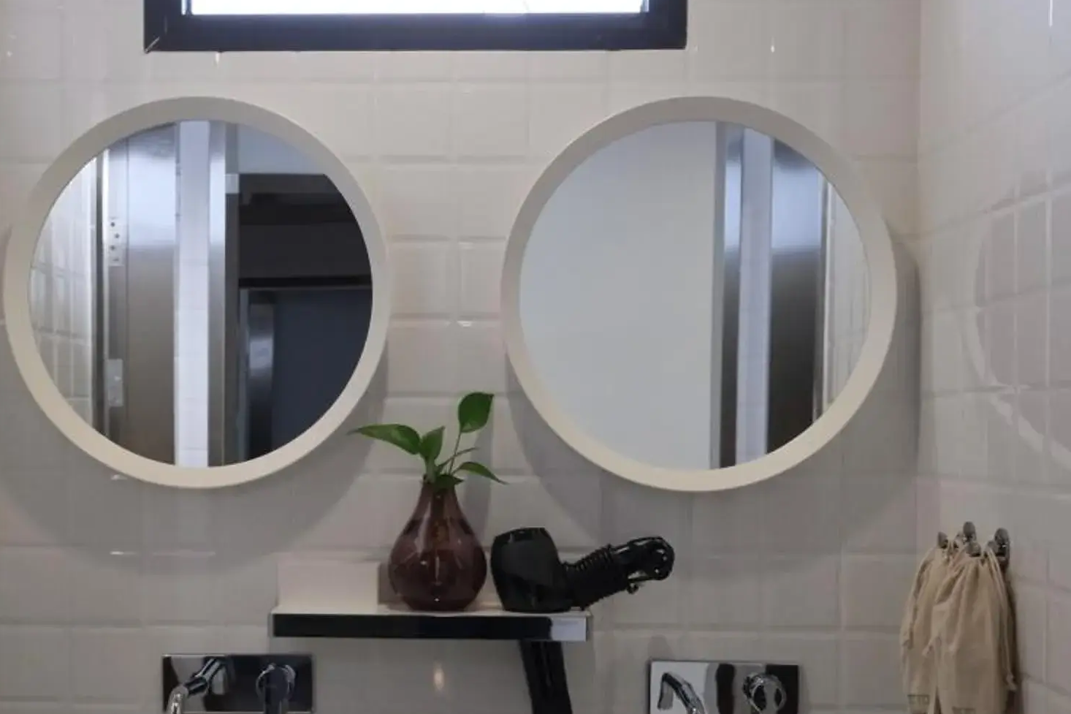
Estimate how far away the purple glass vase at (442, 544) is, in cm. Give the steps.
Edge pixels: (442, 477), (442, 612)
Physical span ≈ 16.3 cm
Apparent span = 612 - 477 = 135 px
Focal length ≈ 1410 px
Depth = focal length * physical span / apparent span = 1410 * 16.3 / 135 = 170.2 cm
